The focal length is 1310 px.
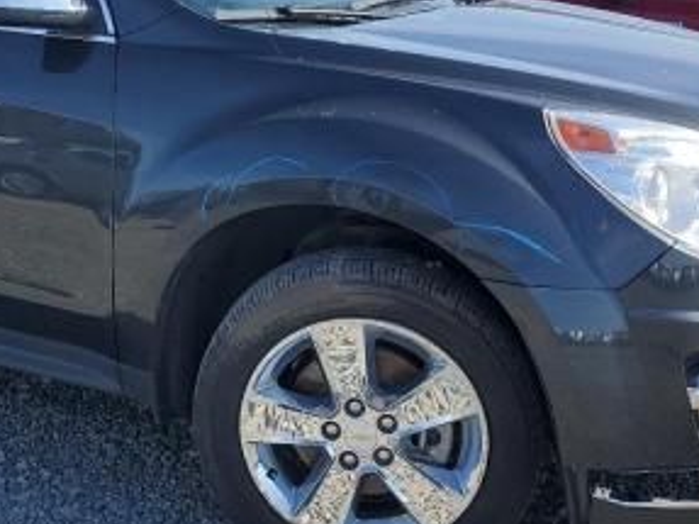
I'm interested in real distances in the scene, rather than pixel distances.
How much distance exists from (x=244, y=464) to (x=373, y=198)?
75 centimetres

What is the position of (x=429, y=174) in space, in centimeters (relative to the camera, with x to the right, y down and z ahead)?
(18, -20, 296)

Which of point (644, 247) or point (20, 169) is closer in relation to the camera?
point (644, 247)

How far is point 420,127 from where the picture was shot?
3000 millimetres

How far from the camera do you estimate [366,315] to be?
3.06 meters

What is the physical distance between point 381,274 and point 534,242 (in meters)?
0.37

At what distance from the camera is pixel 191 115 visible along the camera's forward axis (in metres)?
3.21

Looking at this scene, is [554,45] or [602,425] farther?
[554,45]

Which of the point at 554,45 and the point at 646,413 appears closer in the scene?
the point at 646,413

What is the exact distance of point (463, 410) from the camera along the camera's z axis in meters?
3.05

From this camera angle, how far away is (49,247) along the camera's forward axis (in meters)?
3.43

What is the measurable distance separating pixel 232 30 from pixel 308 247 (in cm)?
59

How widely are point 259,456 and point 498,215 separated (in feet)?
2.80

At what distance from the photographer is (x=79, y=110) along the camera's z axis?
3.32m

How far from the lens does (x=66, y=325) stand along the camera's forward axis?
11.5 feet

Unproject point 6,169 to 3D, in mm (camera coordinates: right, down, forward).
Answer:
(-915, -246, 3426)

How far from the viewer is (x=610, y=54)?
3.39 m

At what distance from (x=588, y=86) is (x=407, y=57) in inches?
16.5

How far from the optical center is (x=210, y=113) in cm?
319

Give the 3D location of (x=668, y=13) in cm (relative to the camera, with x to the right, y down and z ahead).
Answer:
(170, -134, 726)

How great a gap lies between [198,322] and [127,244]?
0.28 meters
